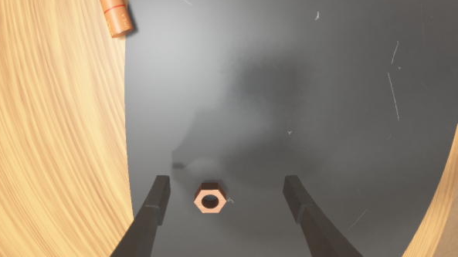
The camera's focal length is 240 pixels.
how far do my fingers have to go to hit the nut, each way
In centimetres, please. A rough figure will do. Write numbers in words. left: one centimetre / down: three centimetres / forward: two centimetres
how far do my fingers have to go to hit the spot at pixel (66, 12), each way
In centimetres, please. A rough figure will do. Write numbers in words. left: eleven centimetres / up: eleven centimetres / forward: three centimetres
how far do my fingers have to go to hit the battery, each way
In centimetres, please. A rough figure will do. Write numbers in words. left: seven centimetres / up: ten centimetres / forward: one centimetre
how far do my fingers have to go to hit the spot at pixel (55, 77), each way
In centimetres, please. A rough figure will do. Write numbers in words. left: twelve centimetres / up: six centimetres / forward: three centimetres
